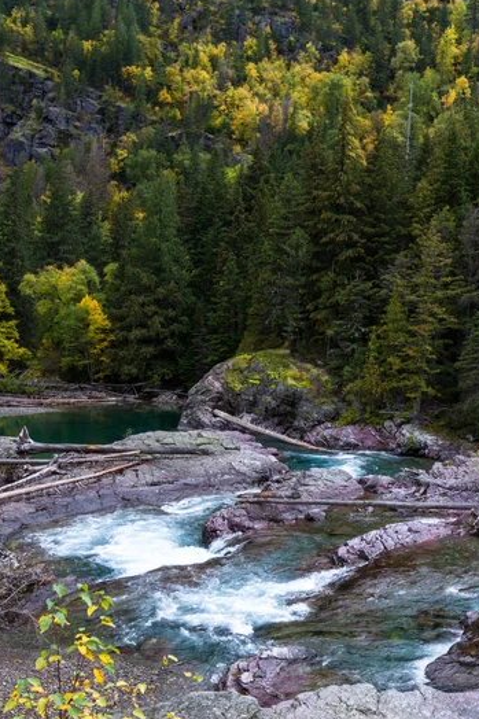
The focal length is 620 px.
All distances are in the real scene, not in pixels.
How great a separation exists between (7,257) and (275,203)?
3326cm

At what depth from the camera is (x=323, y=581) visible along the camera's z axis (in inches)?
665

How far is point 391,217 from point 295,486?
1054 inches

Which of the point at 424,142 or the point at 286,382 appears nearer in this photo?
the point at 286,382

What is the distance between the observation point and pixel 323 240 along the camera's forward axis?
44.4m

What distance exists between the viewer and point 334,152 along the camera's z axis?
46237mm

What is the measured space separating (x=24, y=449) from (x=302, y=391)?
19148 millimetres

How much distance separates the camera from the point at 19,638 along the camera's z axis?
45.1ft

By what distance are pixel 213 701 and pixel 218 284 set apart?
48.7 meters

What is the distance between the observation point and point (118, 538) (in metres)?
20.9

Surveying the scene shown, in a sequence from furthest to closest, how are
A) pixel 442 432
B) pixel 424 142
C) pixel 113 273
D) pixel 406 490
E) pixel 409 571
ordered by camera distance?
pixel 113 273
pixel 424 142
pixel 442 432
pixel 406 490
pixel 409 571

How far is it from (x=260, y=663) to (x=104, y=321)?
161ft

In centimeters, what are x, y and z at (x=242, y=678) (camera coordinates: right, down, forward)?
(5, 597, 1148)

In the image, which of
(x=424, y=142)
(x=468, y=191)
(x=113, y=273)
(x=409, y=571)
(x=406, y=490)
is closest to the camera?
(x=409, y=571)

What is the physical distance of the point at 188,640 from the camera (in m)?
13.7

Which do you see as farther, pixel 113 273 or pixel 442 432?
pixel 113 273

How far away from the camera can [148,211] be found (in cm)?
6274

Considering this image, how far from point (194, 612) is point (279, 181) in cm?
5156

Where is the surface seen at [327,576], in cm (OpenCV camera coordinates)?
(245, 605, 1710)

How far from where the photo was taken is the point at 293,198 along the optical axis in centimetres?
4702

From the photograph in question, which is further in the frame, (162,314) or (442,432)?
(162,314)

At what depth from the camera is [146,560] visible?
18.9 metres

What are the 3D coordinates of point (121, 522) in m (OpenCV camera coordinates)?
(-4.35, 5.99, 22.71)
